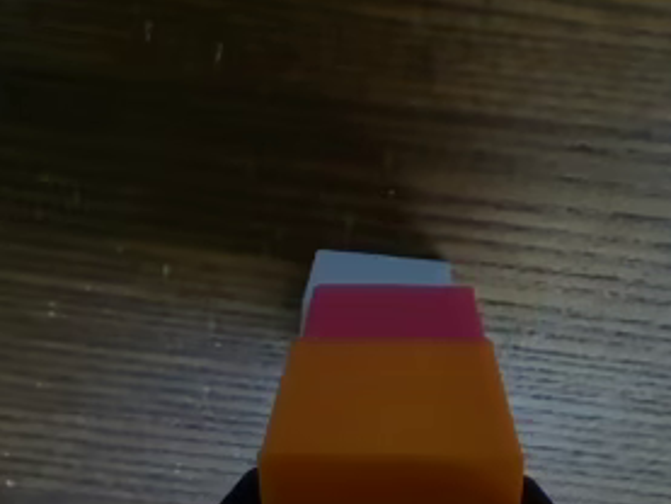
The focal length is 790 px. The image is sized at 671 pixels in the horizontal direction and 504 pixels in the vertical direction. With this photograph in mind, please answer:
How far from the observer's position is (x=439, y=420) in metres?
0.09

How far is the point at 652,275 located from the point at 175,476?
106 millimetres

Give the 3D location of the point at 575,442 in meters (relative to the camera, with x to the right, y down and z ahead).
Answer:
(0.050, 0.039, 0.161)

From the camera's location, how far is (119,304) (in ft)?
0.52

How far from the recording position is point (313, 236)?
0.494 feet

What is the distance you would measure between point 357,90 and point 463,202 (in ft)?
0.09

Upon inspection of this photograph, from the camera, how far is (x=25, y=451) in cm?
16.9

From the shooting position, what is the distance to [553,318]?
15.3 cm

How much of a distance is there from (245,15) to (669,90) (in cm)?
7.7

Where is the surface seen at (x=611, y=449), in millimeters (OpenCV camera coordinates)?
(58, 41, 161)

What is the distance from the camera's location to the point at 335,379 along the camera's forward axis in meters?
0.09

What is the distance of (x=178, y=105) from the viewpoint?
0.14 meters

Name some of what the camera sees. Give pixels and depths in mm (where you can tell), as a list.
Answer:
- pale grey cube (359, 270)
- orange cube (391, 447): 81 mm
- red cube (386, 308): 115 mm

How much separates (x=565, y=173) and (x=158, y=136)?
76mm

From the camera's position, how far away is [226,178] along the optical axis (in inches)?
5.84

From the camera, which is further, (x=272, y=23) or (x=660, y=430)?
(x=660, y=430)
